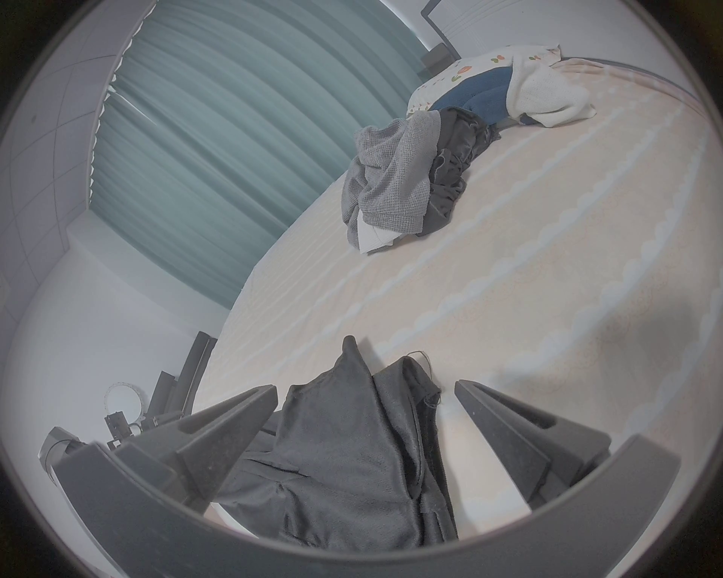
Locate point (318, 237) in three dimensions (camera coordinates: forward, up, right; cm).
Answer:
(58.8, 16.1, -13.2)

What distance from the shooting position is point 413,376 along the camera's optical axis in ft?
0.485

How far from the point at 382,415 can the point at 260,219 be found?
1.790m

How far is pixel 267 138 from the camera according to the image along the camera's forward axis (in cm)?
108.0

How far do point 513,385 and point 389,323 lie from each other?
13.1 cm

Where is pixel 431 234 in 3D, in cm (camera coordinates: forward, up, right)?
(23.8, 7.0, 9.1)

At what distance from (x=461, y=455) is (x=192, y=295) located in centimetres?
295.4

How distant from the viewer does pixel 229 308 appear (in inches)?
93.07

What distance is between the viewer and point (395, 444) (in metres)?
0.120

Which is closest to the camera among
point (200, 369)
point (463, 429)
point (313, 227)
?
point (463, 429)

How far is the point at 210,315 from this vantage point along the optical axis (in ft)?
7.014

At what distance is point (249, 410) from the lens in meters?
0.065

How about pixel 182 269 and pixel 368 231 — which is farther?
pixel 182 269

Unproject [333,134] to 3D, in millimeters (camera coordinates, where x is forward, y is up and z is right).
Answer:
(1108, 1052, -186)

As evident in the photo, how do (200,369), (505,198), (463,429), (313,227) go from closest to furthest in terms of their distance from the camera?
(463,429) < (505,198) < (313,227) < (200,369)

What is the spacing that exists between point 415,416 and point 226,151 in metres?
1.820

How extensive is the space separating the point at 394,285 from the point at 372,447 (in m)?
0.173

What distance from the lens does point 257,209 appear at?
1.455 m

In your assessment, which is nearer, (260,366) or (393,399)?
(393,399)

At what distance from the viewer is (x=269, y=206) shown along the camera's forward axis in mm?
1450

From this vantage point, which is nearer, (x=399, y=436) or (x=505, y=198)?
(x=399, y=436)

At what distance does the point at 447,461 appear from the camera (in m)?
0.100

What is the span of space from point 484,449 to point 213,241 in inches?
88.49
